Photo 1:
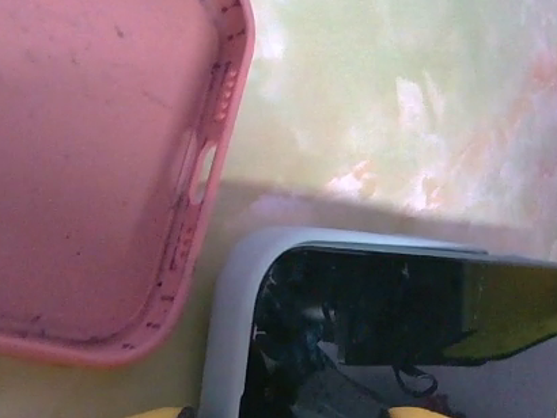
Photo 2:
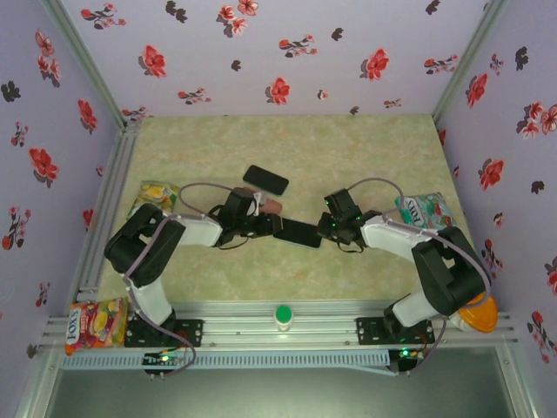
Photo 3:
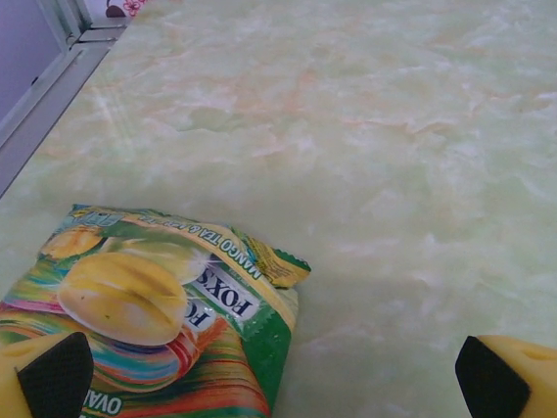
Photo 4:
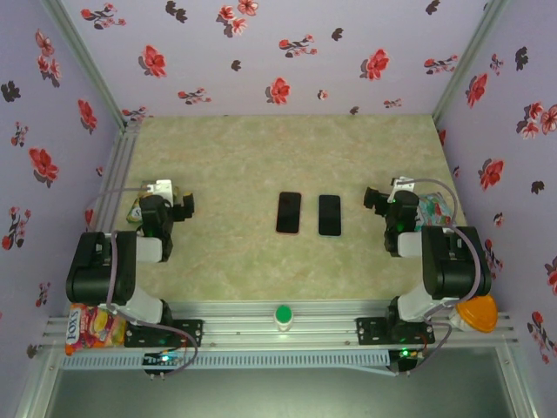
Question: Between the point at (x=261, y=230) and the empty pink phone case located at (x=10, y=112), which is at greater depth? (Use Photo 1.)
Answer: Farther: the point at (x=261, y=230)

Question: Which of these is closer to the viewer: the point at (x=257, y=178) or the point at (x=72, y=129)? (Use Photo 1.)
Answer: The point at (x=72, y=129) is nearer.

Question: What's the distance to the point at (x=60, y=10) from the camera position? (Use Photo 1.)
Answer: 8.6 centimeters.

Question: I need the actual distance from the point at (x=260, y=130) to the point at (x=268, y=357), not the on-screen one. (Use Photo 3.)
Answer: Roughly 15.6 centimeters in a straight line.

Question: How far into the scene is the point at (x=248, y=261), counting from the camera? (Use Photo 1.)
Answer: The camera is 9.9 centimeters from the point at (x=248, y=261).

